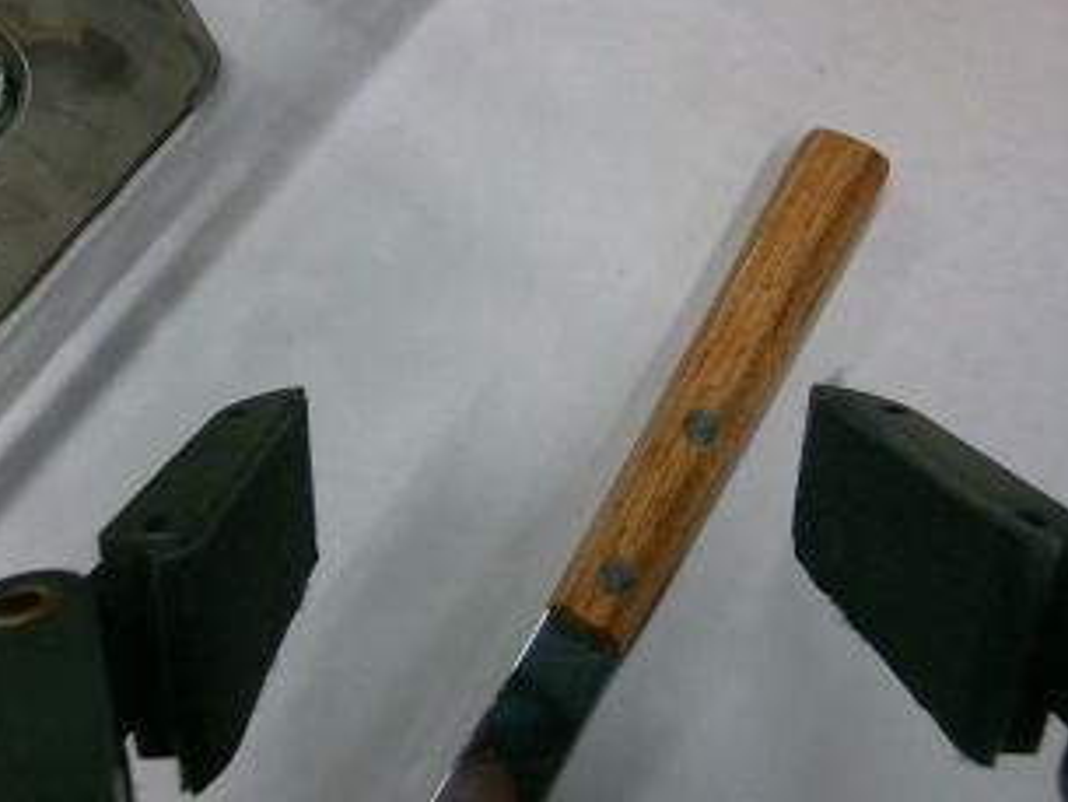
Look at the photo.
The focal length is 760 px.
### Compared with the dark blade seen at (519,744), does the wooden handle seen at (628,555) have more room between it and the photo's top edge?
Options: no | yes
no

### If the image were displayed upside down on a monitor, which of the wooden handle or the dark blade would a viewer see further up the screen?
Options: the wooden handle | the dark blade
the dark blade

